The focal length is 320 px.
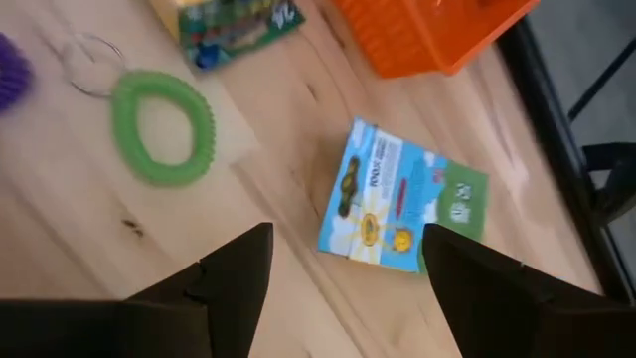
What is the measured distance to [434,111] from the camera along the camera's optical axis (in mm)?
239

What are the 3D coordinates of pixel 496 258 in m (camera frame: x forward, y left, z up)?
(0.077, -0.043, -0.019)

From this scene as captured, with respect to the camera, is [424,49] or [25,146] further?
[424,49]

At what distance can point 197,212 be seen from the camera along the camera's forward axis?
161mm

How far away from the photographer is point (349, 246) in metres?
0.173

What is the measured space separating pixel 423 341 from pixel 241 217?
156 mm

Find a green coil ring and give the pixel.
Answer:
(162, 126)

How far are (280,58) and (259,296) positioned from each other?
14.1 centimetres

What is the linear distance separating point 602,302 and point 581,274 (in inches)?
13.56

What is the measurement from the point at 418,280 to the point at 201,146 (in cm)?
16.7

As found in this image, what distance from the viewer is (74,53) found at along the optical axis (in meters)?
0.142

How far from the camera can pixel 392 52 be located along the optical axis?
0.185 metres

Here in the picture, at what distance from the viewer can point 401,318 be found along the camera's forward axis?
0.215m

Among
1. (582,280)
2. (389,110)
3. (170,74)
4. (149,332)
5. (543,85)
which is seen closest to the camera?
(149,332)

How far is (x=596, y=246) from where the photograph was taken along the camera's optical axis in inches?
12.43

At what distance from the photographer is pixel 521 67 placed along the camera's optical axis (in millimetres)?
276

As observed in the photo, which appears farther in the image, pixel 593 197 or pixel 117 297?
pixel 593 197

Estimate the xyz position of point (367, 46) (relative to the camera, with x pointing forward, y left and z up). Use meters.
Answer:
(0.199, -0.031, 0.083)

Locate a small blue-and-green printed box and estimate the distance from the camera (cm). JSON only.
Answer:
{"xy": [398, 203], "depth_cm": 18.8}
